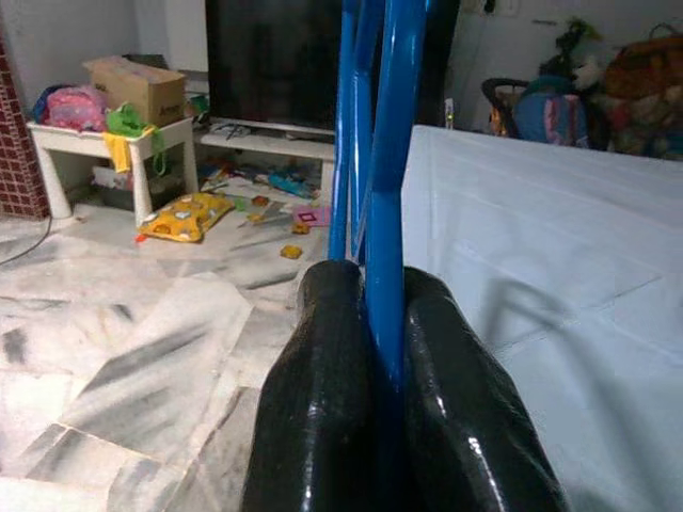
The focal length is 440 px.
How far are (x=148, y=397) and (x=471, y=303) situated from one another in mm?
1035

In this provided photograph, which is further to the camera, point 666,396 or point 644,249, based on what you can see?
point 644,249

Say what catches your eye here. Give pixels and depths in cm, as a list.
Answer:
- blue bar (378, 160): 8.5 cm

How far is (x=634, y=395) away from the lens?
21.5 centimetres

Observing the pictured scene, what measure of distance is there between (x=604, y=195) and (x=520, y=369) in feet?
1.193

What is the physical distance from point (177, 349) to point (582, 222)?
1116 millimetres

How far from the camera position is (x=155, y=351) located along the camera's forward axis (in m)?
1.219

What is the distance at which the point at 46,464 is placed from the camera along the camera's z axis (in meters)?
0.908

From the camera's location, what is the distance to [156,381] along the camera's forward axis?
44.14 inches

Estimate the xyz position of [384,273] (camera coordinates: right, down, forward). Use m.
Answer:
(0.007, 0.003, 0.078)

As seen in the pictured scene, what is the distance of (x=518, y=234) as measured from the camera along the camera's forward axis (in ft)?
1.222

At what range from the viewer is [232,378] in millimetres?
1140

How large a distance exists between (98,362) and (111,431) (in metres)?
0.257

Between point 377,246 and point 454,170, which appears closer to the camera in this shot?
point 377,246

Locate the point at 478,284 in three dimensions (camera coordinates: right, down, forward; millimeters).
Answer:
(92, 19, 293)

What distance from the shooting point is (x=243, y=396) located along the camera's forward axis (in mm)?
1088

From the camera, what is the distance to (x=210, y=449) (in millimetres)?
953

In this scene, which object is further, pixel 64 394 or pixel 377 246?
pixel 64 394
